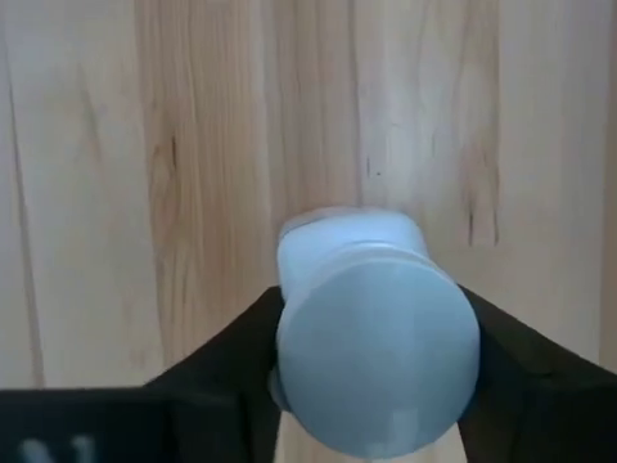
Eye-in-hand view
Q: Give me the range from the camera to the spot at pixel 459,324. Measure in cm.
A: About 7.5 cm
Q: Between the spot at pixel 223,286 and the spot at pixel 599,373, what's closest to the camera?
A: The spot at pixel 599,373
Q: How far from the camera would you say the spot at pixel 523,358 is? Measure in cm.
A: About 6.7 cm
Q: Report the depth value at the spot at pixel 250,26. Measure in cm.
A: About 14.9 cm
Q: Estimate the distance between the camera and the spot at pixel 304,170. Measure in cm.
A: About 15.5 cm
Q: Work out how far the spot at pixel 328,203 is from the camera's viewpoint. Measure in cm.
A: About 15.7 cm
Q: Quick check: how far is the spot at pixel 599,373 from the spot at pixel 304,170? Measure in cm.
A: About 11.2 cm
